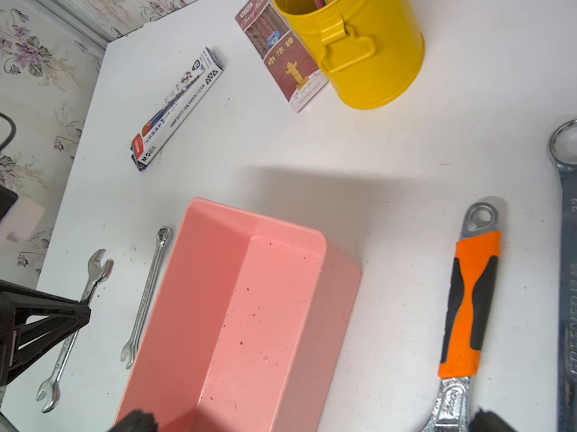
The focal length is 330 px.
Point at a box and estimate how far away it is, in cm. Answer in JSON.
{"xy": [241, 342], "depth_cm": 33.3}
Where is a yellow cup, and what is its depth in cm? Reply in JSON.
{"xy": [362, 36], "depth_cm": 24.4}
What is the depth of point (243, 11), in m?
0.450
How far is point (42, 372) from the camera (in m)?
0.523
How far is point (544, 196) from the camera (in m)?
0.231
